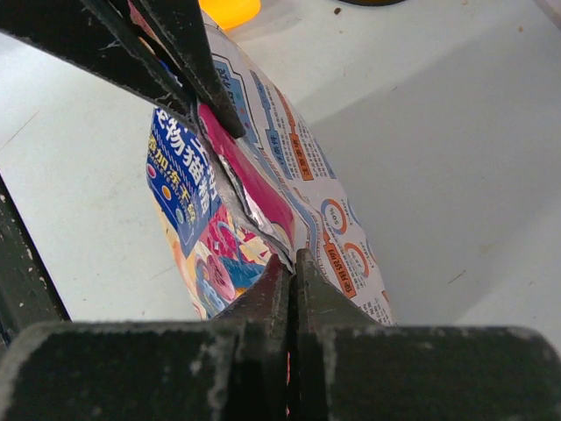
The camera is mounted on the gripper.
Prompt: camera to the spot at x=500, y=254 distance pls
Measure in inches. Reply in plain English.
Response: The camera sees the spot at x=500, y=254 at a depth of 16.5 inches.

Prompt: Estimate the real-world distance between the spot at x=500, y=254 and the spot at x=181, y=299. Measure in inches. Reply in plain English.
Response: The vector from the spot at x=500, y=254 to the spot at x=181, y=299 has a length of 14.4 inches.

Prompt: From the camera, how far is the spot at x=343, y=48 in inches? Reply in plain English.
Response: The z-distance from the camera to the spot at x=343, y=48 is 19.1 inches.

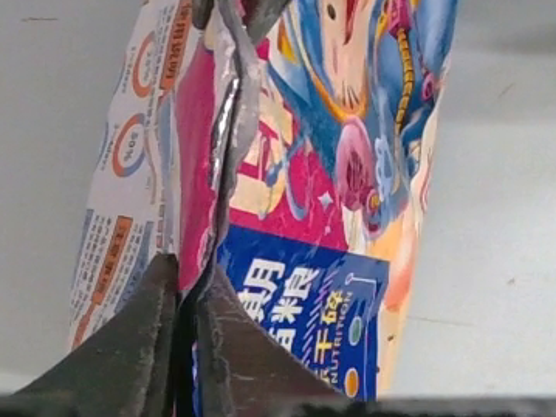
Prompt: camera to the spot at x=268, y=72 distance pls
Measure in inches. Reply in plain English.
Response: The camera sees the spot at x=268, y=72 at a depth of 6.9 inches.

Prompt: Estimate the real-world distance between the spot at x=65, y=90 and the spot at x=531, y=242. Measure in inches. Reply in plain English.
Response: The vector from the spot at x=65, y=90 to the spot at x=531, y=242 has a length of 12.4 inches.

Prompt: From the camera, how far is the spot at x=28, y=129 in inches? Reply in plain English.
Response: The z-distance from the camera to the spot at x=28, y=129 is 17.2 inches.

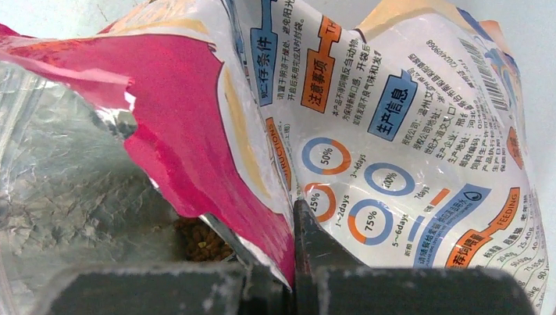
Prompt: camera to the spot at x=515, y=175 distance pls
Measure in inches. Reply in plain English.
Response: The camera sees the spot at x=515, y=175 at a depth of 6.8 inches.

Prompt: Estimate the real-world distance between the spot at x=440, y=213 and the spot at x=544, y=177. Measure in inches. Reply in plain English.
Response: The vector from the spot at x=440, y=213 to the spot at x=544, y=177 has a length of 9.6 inches.

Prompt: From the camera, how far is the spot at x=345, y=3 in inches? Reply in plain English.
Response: The z-distance from the camera to the spot at x=345, y=3 is 12.4 inches.

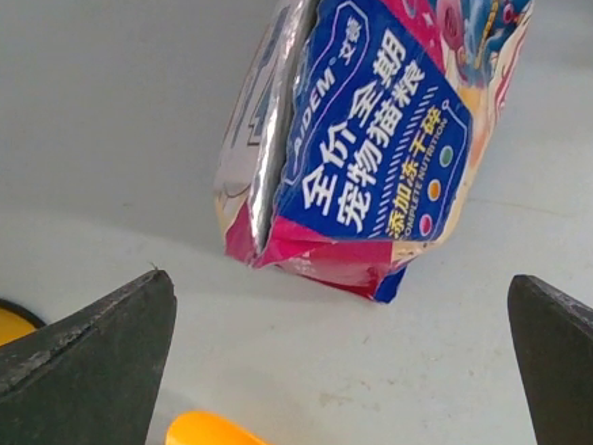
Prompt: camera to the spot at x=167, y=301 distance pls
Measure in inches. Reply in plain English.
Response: The camera sees the spot at x=167, y=301 at a depth of 6.0 inches.

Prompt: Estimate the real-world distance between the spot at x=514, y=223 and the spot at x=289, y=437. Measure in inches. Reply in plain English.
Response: The vector from the spot at x=514, y=223 to the spot at x=289, y=437 has a length of 9.7 inches.

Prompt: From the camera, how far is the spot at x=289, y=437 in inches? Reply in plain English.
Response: The z-distance from the camera to the spot at x=289, y=437 is 18.2 inches.

